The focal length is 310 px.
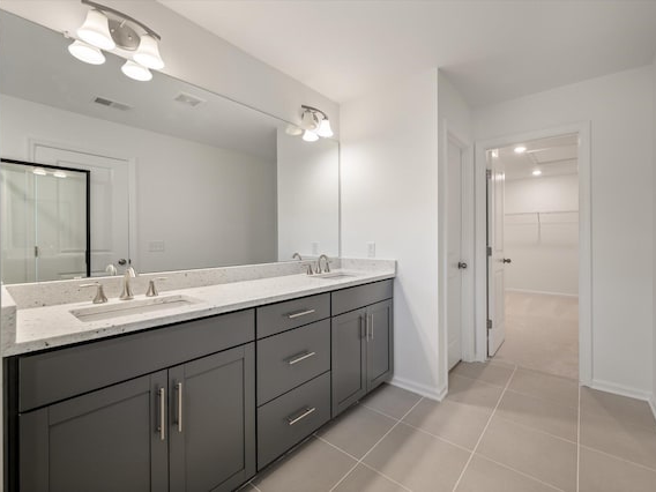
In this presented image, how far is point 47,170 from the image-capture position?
1.38 meters

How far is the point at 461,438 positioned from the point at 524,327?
2.77 m

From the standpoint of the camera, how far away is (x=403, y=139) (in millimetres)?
2369

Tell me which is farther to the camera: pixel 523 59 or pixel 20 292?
pixel 523 59

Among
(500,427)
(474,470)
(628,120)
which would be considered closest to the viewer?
(474,470)

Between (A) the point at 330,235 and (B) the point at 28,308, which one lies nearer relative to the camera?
(B) the point at 28,308

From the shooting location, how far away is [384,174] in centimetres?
249

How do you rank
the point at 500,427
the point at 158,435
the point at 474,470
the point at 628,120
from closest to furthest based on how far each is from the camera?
the point at 158,435 → the point at 474,470 → the point at 500,427 → the point at 628,120

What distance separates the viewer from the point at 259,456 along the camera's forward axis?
144 centimetres

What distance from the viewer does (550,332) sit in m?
3.64

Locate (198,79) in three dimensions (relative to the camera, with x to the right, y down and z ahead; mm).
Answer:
(-758, -980, 1834)

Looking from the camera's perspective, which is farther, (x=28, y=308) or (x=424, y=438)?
(x=424, y=438)

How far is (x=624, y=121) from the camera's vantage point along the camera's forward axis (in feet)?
7.17

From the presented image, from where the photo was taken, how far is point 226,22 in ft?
5.84

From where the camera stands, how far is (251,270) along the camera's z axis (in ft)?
7.12

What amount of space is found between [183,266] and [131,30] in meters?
1.21

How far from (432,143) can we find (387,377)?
70.7 inches

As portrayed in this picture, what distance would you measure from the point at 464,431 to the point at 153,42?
8.97 ft

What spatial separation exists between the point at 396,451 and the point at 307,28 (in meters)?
2.46

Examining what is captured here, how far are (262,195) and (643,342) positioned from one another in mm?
2939

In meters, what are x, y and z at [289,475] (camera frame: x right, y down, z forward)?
(-0.19, 1.12, 1.51)

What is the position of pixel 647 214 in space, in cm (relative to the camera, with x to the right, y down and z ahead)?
(227, -23, 210)

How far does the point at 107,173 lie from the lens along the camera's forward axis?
5.07ft
